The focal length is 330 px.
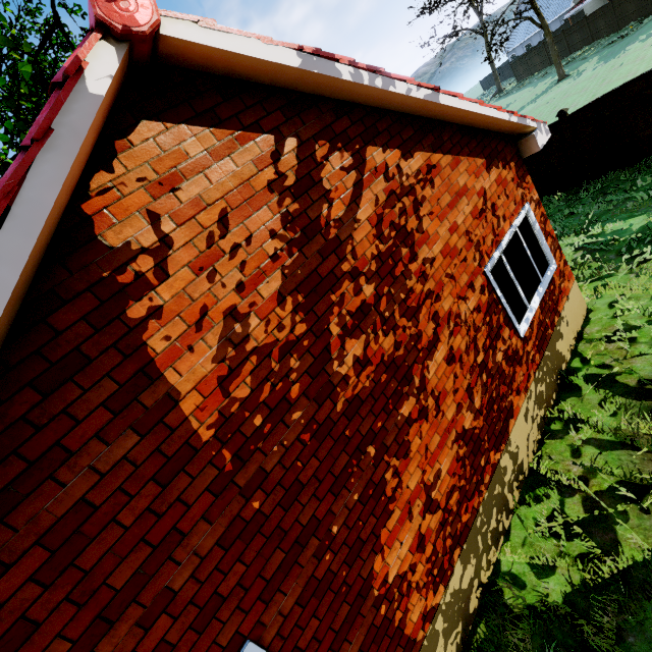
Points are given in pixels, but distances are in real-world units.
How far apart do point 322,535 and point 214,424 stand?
1.54 meters

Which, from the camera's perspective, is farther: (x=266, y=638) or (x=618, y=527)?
(x=618, y=527)

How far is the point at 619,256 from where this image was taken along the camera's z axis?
24.6ft

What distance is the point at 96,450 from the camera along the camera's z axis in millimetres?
2189

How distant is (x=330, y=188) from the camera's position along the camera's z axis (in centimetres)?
342

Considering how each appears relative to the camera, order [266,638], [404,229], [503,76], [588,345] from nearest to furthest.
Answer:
[266,638] → [404,229] → [588,345] → [503,76]

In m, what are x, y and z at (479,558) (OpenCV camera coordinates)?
(2.03, 3.09, 4.32)

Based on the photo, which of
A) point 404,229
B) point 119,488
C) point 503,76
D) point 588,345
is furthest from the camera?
point 503,76

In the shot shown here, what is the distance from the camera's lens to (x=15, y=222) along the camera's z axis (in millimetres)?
1826

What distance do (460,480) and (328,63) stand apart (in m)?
4.97

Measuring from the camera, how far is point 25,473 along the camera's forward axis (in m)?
1.99

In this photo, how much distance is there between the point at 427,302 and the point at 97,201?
11.4ft

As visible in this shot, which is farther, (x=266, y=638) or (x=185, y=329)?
(x=266, y=638)

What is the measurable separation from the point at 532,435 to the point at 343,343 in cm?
402

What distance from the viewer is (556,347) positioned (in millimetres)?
5980

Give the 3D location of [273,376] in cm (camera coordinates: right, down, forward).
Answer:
(-47, 45, 292)

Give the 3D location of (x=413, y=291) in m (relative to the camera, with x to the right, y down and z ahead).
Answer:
(1.07, -0.42, 3.99)

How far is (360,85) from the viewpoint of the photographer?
338 centimetres

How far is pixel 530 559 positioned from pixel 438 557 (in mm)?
1421

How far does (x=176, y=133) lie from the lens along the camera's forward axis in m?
2.62

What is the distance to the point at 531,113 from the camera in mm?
24297

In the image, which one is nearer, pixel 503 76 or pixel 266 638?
pixel 266 638

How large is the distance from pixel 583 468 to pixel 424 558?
281cm
